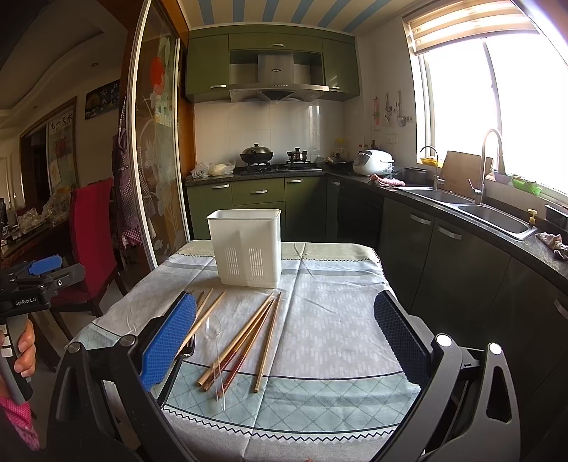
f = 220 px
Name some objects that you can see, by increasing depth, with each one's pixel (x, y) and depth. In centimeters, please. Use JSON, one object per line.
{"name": "clear plastic spoon", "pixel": [213, 326], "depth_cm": 35.2}
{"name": "white plastic container", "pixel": [246, 243], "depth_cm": 42.2}
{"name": "wooden cutting board", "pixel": [458, 167], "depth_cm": 100.8}
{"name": "stainless steel sink", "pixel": [442, 196], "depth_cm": 106.9}
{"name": "metal pot", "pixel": [410, 175], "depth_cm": 133.1}
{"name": "white rice cooker", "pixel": [368, 162], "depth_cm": 151.9}
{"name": "stainless steel range hood", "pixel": [276, 82], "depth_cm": 166.4}
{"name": "metal pot", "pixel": [256, 154], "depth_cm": 190.8}
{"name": "metal pot", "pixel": [297, 155], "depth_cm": 207.1}

